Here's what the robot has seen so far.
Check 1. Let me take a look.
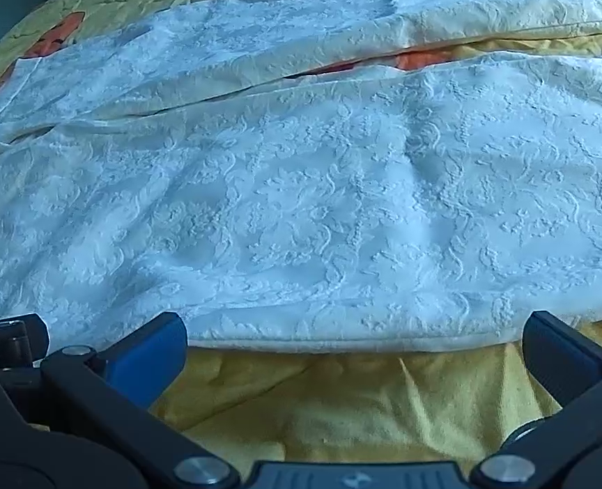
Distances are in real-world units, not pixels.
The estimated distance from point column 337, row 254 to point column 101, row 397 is 6.0 inches.
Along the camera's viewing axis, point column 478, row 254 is 7.8 inches out.
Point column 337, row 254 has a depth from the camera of 8.7 inches.
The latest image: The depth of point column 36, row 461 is 2.3 inches.
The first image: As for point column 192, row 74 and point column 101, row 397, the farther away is point column 192, row 74.
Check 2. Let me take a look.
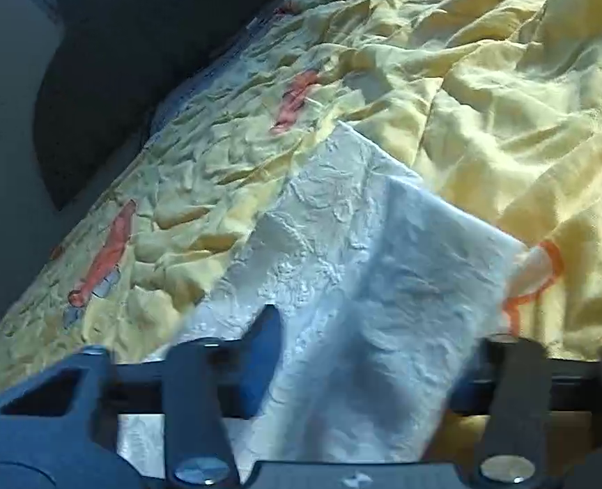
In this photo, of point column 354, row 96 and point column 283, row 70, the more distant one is point column 283, row 70.
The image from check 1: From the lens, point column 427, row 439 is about 6.1 inches away.
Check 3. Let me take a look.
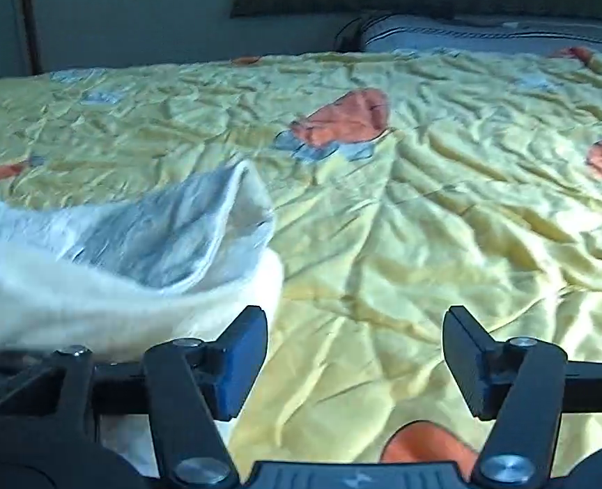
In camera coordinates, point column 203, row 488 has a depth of 2.3 inches.
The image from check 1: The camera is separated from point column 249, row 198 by 10.2 inches.
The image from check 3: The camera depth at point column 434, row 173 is 15.6 inches.
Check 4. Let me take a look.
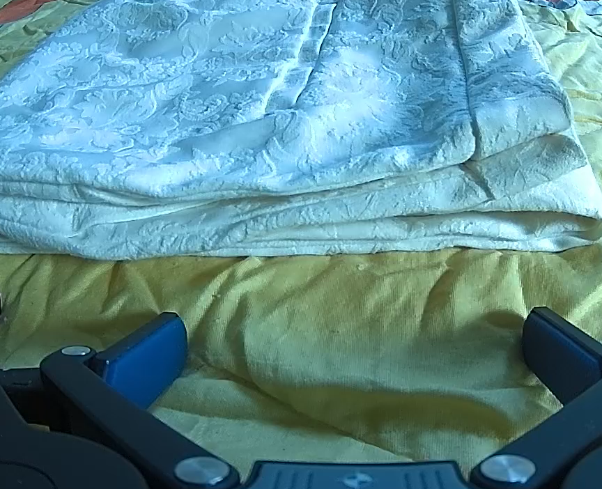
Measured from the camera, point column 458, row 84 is 7.3 inches away.
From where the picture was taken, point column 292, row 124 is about 7.1 inches away.
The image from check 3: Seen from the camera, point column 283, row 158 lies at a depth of 16.9 inches.
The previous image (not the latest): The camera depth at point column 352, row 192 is 14.7 inches.
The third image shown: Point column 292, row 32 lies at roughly 55.7 inches from the camera.
